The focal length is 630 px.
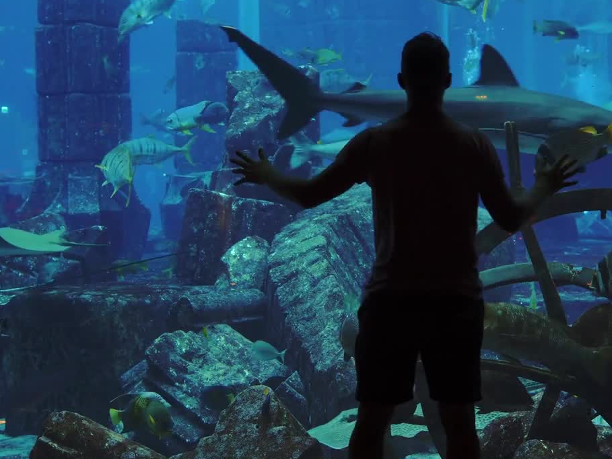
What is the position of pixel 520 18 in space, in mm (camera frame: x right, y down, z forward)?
(23076, -22757, 66764)

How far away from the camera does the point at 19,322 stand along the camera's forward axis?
641 centimetres

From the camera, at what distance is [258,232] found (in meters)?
8.26

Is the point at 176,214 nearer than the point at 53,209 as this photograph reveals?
No

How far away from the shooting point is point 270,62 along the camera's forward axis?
3124mm

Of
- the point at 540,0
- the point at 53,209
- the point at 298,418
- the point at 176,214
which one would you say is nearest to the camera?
the point at 298,418

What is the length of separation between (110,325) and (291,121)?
377cm

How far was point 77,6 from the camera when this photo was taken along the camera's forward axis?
12335mm

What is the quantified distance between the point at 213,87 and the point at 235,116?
440 inches

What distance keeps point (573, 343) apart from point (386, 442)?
94cm

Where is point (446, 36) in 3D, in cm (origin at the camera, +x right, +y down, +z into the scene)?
(937, -1290, 4147)

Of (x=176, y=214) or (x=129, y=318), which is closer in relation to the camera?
(x=129, y=318)

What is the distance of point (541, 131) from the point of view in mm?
3523

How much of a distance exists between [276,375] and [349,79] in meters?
11.7

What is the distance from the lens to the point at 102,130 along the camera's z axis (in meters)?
12.6

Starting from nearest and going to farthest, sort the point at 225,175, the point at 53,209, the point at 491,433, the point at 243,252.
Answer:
the point at 491,433, the point at 243,252, the point at 225,175, the point at 53,209

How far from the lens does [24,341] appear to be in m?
6.39

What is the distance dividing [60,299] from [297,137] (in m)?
3.73

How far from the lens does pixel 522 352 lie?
275 cm

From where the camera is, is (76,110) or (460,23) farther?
(460,23)

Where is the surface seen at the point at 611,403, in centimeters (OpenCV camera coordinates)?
(138, 78, 278)

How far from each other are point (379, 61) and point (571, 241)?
66.8ft

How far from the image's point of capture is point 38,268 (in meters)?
8.24
